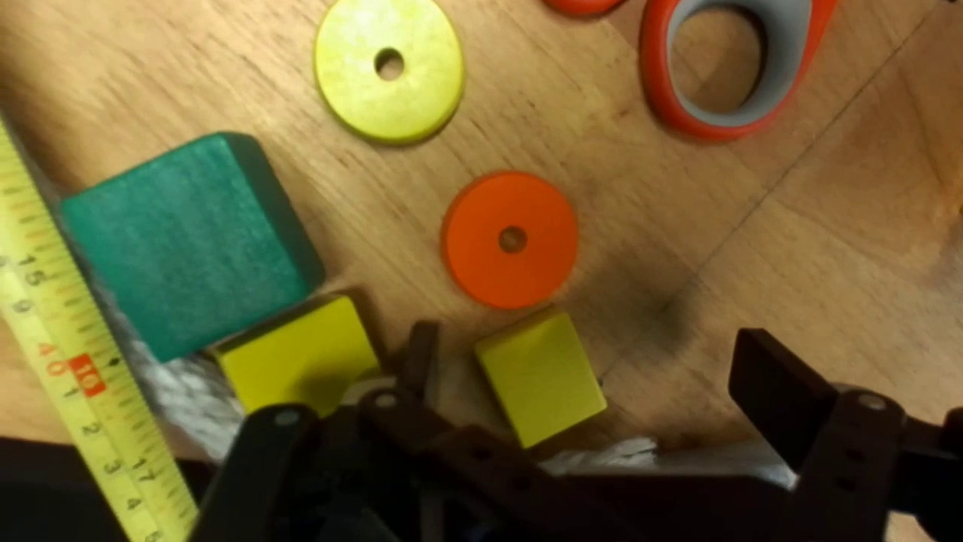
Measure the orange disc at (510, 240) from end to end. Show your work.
Real size ~ 3.6 cm
Opposite edges: (510, 172), (510, 308)
Apparent size = 308 - 172 = 136 px
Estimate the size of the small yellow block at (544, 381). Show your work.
Real size ~ 3.1 cm
Opposite edges: (517, 325), (567, 427)
Apparent size = sqrt((567 - 517)**2 + (427 - 325)**2) = 114 px
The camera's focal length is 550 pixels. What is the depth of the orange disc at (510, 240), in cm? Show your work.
Distance from the camera = focal length * real size / apparent size = 550 * 3.6 / 136 = 14.6 cm
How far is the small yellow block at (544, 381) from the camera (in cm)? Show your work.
Distance from the camera = focal length * real size / apparent size = 550 * 3.1 / 114 = 15.0 cm
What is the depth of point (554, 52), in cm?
14.7
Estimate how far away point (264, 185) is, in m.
0.128
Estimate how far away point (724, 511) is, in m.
0.087
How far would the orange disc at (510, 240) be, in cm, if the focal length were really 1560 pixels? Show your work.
Distance from the camera = focal length * real size / apparent size = 1560 * 3.6 / 136 = 41.3 cm
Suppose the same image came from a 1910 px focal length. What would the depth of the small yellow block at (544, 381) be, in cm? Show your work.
Distance from the camera = focal length * real size / apparent size = 1910 * 3.1 / 114 = 51.9 cm
